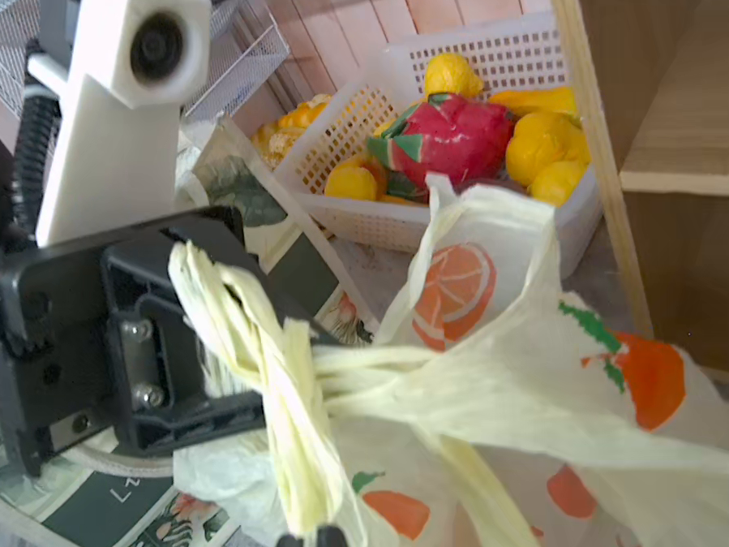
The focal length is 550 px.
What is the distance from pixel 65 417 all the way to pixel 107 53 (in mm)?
105

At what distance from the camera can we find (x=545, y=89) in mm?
580

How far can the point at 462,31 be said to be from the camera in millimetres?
611

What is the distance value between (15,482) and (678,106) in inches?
17.52

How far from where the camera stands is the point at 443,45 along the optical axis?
2.072ft

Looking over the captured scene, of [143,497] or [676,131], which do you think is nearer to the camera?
[676,131]

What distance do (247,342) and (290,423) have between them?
29 millimetres

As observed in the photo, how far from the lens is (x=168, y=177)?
18.5 cm

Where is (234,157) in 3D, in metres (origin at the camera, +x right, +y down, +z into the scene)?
(-0.096, -0.078, 0.379)

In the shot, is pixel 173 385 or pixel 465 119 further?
pixel 465 119

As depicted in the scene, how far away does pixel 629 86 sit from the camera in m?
0.279

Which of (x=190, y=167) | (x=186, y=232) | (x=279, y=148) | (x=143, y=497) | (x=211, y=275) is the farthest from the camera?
(x=279, y=148)

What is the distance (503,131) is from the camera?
51.7 cm

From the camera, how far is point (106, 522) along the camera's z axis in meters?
0.387

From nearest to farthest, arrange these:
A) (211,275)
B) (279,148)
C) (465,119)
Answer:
(211,275)
(465,119)
(279,148)

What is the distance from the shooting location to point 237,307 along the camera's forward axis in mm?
146

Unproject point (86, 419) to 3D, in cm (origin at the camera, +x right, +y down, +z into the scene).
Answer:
(-9.3, 4.5, 17.3)

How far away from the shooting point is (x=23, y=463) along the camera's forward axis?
0.158m

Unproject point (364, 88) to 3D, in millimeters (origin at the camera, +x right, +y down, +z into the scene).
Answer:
(-5, -215, 671)

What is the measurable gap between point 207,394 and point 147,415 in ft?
0.065

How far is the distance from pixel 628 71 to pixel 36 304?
27.2 cm

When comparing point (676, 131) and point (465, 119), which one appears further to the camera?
point (465, 119)

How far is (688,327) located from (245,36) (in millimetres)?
610
